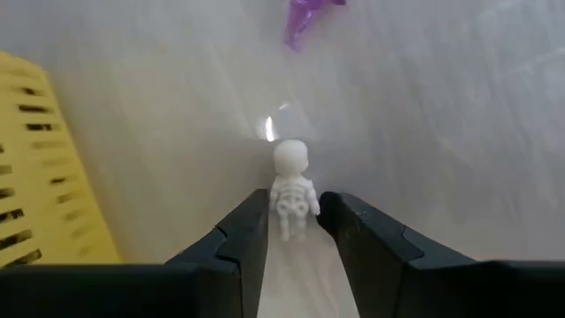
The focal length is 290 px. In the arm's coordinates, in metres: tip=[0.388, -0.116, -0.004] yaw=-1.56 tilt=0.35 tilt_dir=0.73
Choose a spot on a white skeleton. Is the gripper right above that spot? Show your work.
White skeleton: pixel (291, 187)
Going straight down, the gripper lands at: (308, 206)
Gap right in the picture ≈ -0.005 m
Gap up in the picture ≈ 0.009 m
Picture right, in the arm's axes = (cos(yaw), sin(yaw)) = (cos(-1.56), sin(-1.56)) = (0.011, -1.000)
Picture up, in the arm's axes = (-sin(yaw), cos(yaw)) = (1.000, 0.011)
Move = gap right × picture right + gap up × picture up = -0.005 × (0.011, -1.000) + 0.009 × (1.000, 0.011) = (0.009, 0.005) m
Target = tip + move = (0.388, -0.116) + (0.009, 0.005) = (0.397, -0.111) m
Distance to move = √(0.009² + 0.005²) = 0.010 m
Lined up (within 0.02 m)? 0.010 < 0.02, so yes
